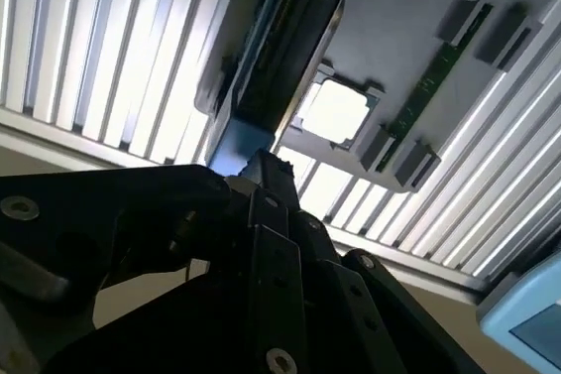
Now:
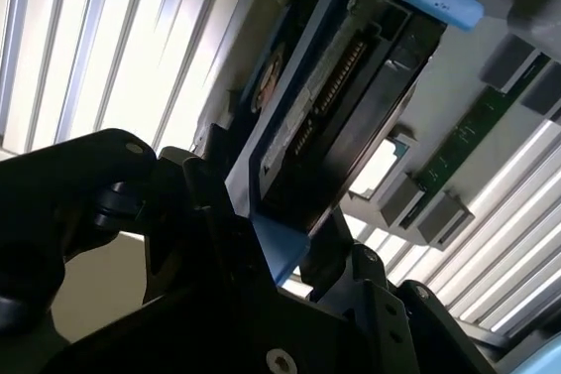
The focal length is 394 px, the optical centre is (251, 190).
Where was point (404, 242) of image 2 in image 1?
[386, 191]
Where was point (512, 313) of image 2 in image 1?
[491, 258]
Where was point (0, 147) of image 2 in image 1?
[31, 117]
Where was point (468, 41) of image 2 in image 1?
[422, 3]
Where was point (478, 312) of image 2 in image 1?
[458, 258]
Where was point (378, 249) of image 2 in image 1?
[361, 199]
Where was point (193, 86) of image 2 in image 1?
[192, 56]
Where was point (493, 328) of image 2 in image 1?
[474, 273]
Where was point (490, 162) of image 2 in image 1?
[453, 111]
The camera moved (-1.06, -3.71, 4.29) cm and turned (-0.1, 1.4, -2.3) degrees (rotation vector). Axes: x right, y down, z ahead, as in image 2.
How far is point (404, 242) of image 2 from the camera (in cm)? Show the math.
In image 1: (386, 191)
Lens distortion: small
Without the rotation = (386, 191) rotated by (0.1, -1.4, 2.3) degrees = (375, 195)
Parallax in y = 195 - 242 = -47 px
Pixels from centre = 195 - 190 = 5 px
Depth = (focal length · move down - pixels from centre · move ahead) / parallax = (394 · (-3.71) - 5 · 4.29) / (-47) = (-1461.74 - 21.45) / (-47) = -1483.19 / (-47) = 31.6 cm
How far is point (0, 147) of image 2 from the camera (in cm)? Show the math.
In image 1: (31, 117)
Lens distortion: small
Without the rotation = (31, 117) rotated by (0.1, -1.4, 2.3) degrees = (21, 106)
Parallax in y = 106 - 147 = -41 px
Pixels from centre = 106 - 190 = -84 px
Depth = (focal length · move down - pixels from centre · move ahead) / parallax = (394 · (-3.71) - (-84) · 4.29) / (-41) = (-1461.74 - (-360.36)) / (-41) = -1101.38 / (-41) = 26.9 cm
